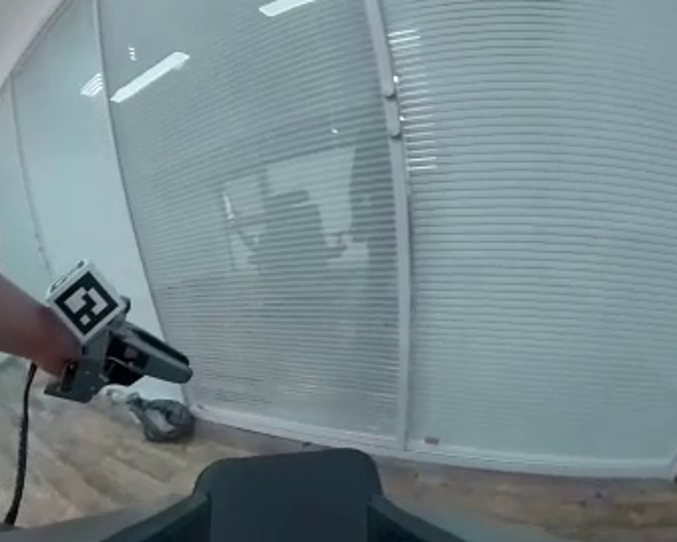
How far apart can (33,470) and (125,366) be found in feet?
5.623

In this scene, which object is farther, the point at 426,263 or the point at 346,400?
the point at 346,400

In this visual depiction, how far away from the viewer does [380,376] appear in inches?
40.75

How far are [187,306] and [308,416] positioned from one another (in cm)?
72.9

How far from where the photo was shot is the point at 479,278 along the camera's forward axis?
2.851ft

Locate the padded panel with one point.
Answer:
(288, 526)

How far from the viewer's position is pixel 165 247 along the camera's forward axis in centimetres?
120.3

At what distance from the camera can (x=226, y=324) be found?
46.99 inches

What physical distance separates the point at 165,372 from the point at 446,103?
2.974 feet

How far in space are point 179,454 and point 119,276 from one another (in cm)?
97.6

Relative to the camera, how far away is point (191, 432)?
1229mm

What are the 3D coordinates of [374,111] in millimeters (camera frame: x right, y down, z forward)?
(110, -457, 867)

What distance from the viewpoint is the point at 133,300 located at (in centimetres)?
134.5

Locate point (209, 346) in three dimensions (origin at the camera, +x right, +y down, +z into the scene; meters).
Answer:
(-0.578, 0.325, 1.249)

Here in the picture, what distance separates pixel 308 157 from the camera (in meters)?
0.955

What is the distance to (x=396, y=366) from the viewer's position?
1.008 metres

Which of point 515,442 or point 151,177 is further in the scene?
point 151,177

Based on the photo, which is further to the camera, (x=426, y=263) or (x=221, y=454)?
(x=221, y=454)
